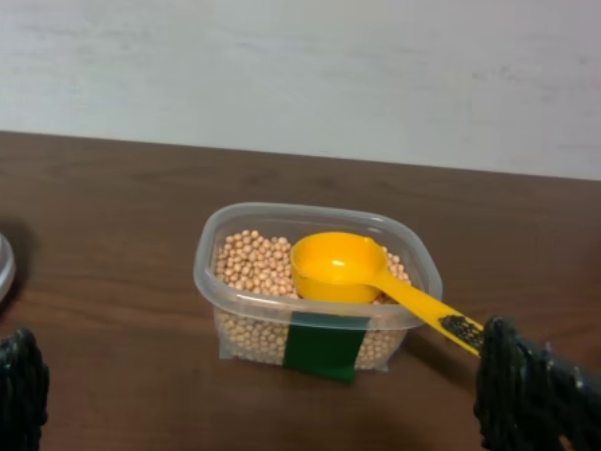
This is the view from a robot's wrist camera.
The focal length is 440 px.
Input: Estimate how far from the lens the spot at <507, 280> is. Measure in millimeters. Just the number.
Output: 432
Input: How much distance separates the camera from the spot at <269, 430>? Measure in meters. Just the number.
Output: 0.26
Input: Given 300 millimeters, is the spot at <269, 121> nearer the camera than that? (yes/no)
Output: no
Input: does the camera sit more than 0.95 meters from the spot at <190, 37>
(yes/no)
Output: no
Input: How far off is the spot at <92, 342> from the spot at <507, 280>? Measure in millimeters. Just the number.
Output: 367
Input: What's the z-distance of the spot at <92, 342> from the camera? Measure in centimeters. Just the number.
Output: 29
